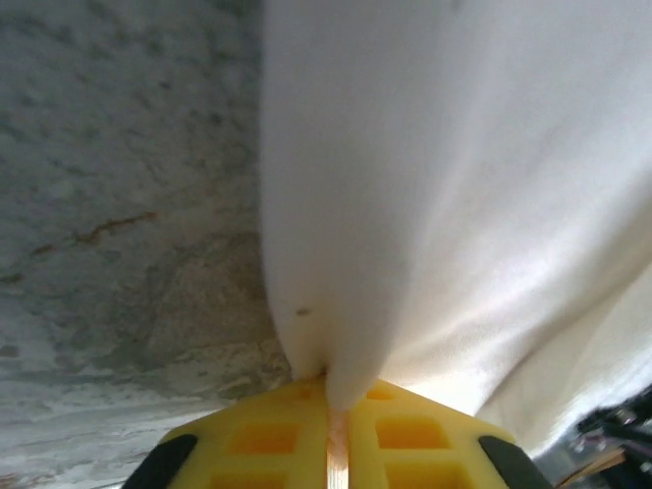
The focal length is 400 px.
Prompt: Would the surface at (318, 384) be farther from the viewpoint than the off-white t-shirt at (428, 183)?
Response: yes

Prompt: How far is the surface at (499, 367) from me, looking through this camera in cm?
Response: 13.5cm

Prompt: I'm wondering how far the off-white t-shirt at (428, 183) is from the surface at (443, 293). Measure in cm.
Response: 3.3cm

